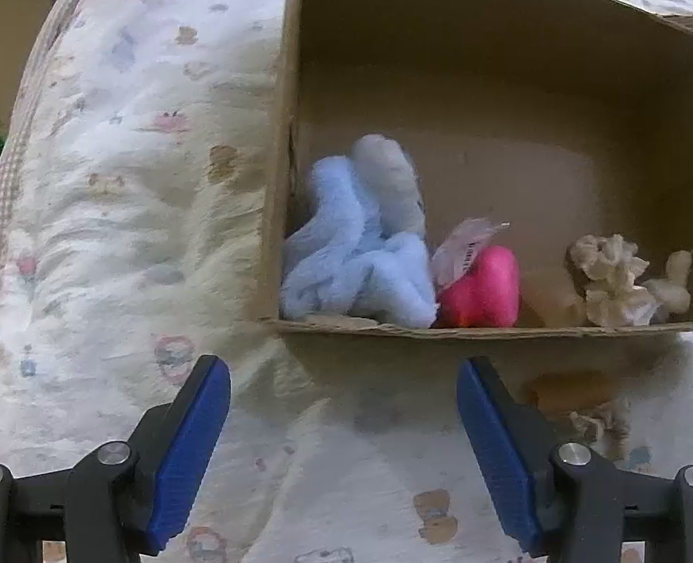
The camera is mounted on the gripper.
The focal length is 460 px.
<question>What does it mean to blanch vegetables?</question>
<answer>Boil briefly, then cool in ice water</answer>
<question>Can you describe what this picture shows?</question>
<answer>A gripper with two blue-padded fingers is in front of an open cardboard box holding a few soft and crumpled items, on a pale patterned cloth.</answer>
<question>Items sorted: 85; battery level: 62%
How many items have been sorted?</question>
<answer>85 items</answer>
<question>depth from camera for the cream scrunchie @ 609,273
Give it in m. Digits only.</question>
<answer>0.248</answer>
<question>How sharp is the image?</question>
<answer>Somewhat soft and grainy</answer>
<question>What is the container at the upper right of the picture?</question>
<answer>An open cardboard box</answer>
